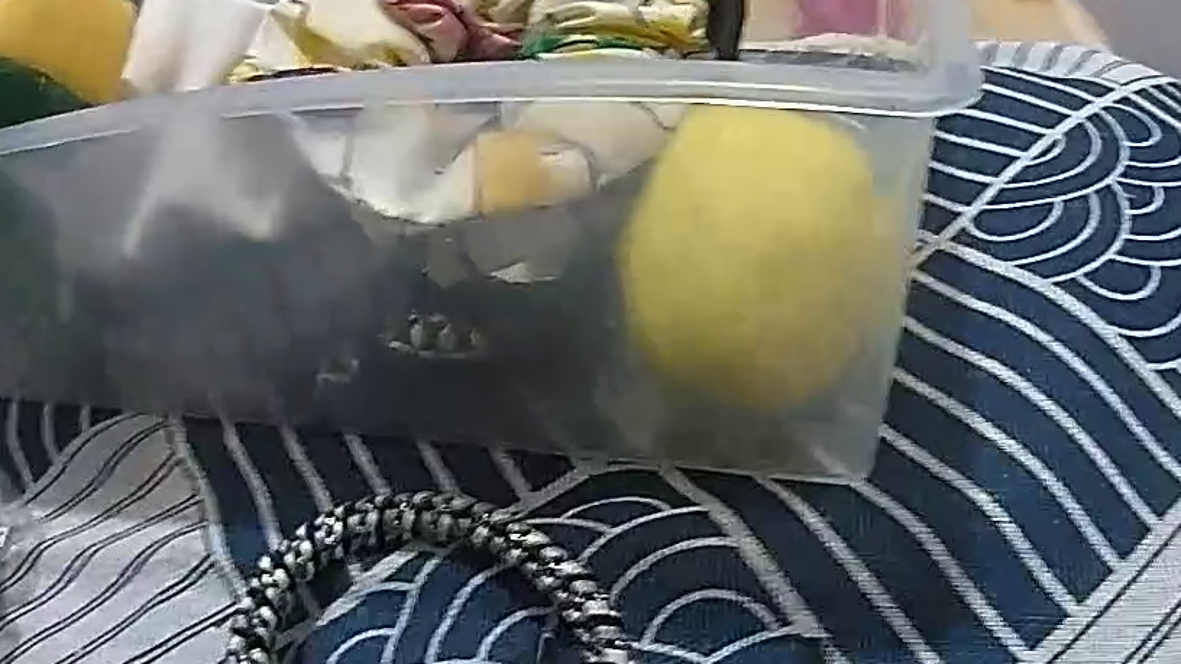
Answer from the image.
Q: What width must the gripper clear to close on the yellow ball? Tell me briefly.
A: About 3.4 cm.
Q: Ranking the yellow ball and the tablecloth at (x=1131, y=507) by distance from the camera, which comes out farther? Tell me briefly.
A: Probably the tablecloth.
